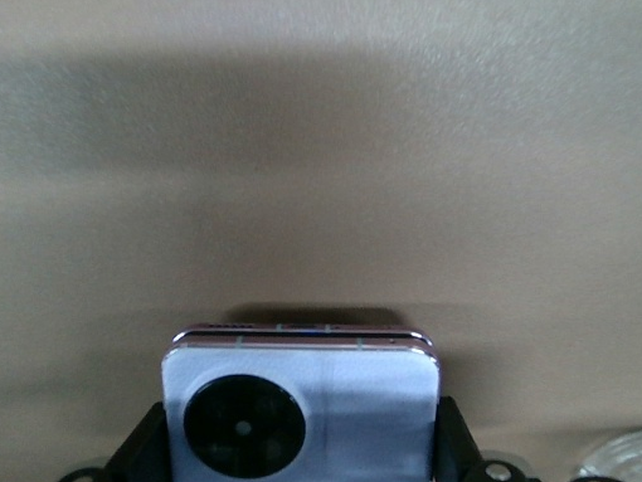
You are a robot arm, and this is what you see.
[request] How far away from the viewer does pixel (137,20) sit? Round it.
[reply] I'd estimate 0.12 metres.
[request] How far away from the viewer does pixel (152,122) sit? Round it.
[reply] I'd estimate 0.13 metres.
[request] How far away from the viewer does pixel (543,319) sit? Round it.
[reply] I'd estimate 0.14 metres.
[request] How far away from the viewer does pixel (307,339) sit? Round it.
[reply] I'd estimate 0.13 metres.
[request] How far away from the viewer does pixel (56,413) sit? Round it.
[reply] I'd estimate 0.16 metres.
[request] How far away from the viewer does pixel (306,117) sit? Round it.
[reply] I'd estimate 0.13 metres.
